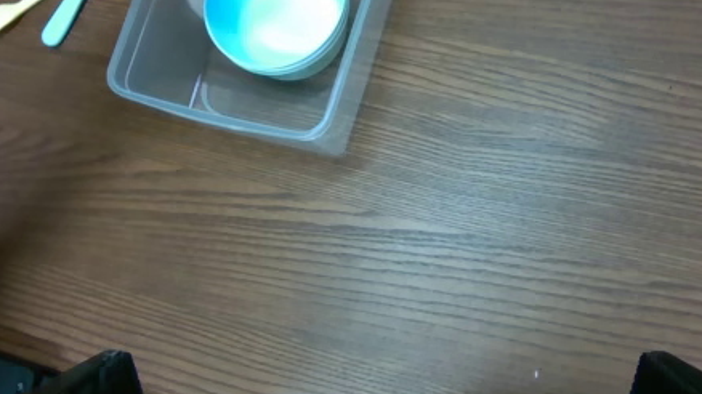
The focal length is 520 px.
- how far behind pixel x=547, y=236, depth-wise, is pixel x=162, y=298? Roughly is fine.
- Roughly 7 centimeters.
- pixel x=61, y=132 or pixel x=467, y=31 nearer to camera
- Pixel x=467, y=31.
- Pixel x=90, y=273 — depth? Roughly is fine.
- Roughly 49 centimeters.
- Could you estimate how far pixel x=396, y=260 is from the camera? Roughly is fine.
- Roughly 43 centimeters.
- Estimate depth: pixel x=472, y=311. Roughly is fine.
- Roughly 41 centimeters.
